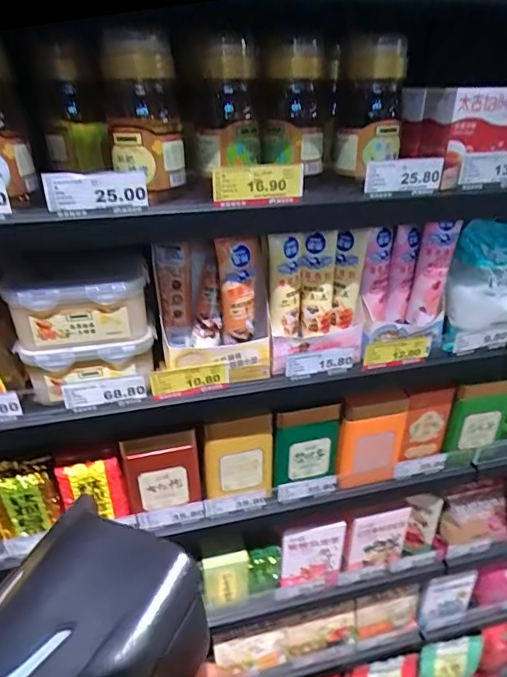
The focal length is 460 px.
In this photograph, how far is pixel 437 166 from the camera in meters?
0.494

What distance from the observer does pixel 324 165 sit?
51.9cm

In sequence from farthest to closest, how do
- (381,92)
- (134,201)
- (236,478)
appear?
(236,478)
(381,92)
(134,201)

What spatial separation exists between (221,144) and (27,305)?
0.847 feet

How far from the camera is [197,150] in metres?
0.496

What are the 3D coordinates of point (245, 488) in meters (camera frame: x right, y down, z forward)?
(-0.012, 0.219, 0.671)

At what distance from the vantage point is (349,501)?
0.717 meters

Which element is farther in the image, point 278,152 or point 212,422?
point 212,422

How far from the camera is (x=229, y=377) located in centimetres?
56.9

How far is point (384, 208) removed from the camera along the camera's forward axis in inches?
19.83

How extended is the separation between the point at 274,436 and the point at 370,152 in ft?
1.258

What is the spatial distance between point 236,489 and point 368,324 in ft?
0.998

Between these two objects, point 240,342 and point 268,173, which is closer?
point 268,173

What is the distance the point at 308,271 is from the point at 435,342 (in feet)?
0.714

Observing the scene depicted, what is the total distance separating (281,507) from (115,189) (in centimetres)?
49.8

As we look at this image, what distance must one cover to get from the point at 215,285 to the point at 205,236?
0.299ft

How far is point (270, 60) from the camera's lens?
1.504ft

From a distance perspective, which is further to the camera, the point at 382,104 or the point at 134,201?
the point at 382,104

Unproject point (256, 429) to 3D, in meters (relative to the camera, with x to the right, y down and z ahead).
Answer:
(0.005, 0.125, 0.633)

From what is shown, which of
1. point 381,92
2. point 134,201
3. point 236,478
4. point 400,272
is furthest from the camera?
point 236,478

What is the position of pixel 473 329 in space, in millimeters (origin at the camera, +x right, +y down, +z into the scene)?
(302, -12, 629)

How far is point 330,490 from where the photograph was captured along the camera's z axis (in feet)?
2.291

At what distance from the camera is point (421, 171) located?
0.492 metres
